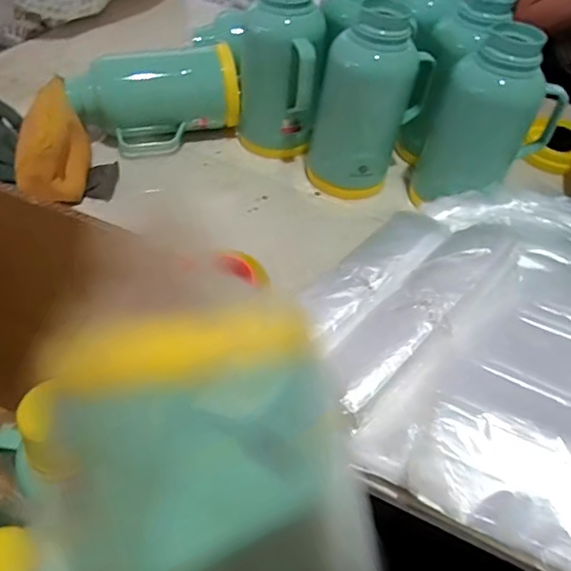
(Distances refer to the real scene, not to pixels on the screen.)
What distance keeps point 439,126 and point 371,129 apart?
102 mm

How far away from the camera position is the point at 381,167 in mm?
784

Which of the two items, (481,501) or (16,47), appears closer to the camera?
(481,501)

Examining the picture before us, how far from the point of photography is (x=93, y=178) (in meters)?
0.795

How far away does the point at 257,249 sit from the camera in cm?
74.1

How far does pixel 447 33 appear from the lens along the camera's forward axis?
803 millimetres

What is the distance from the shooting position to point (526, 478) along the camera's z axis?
0.505 m

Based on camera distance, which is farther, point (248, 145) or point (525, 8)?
point (525, 8)

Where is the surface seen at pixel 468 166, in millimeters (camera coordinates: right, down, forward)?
(276, -178, 770)

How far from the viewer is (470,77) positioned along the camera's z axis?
0.703 m

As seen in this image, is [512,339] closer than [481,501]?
No

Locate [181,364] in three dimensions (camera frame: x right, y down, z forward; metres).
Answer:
(-0.040, 0.030, 0.194)

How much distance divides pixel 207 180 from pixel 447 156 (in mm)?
373

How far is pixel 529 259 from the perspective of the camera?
27.17 inches

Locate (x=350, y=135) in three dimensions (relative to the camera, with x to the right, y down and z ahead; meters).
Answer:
(0.096, -0.224, 0.762)

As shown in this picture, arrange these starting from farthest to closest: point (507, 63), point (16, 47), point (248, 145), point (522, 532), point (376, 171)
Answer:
point (16, 47) > point (248, 145) > point (376, 171) > point (507, 63) > point (522, 532)

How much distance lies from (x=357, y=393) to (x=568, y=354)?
0.857ft

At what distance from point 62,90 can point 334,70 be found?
42.6cm

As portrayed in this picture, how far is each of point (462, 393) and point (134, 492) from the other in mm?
430

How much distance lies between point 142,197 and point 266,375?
2.059ft

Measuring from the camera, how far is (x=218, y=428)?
0.642ft

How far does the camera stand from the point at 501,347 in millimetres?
579

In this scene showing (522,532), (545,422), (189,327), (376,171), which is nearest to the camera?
(189,327)
